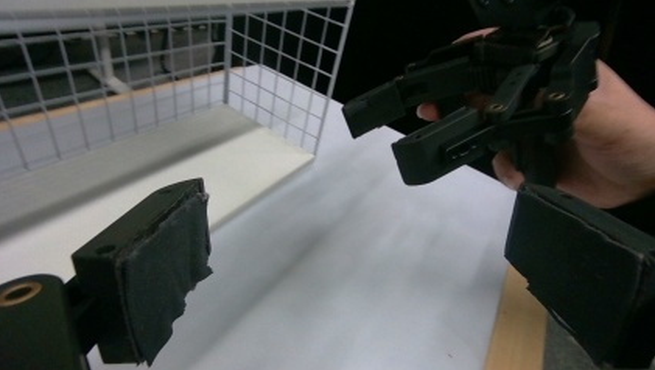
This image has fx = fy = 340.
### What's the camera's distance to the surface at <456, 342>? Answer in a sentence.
The surface at <456, 342> has a depth from the camera of 281 mm.

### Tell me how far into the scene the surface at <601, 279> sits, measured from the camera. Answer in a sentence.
The estimated depth of the surface at <601, 279> from the camera is 68 mm.

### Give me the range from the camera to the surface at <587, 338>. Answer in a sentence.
From the viewpoint of this photo, the surface at <587, 338> is 71 mm away.

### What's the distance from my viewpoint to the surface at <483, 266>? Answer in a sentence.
As far as I can tell, the surface at <483, 266> is 358 mm from the camera.

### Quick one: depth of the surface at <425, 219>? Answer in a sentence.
The camera sees the surface at <425, 219> at a depth of 396 mm.

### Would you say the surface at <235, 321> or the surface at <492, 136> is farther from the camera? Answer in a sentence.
In terms of distance to the camera, between the surface at <235, 321> and the surface at <492, 136> the larger belongs to the surface at <235, 321>.

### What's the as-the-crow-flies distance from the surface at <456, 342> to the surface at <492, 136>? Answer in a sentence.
In the real scene, the surface at <456, 342> and the surface at <492, 136> are separated by 204 mm, point to point.

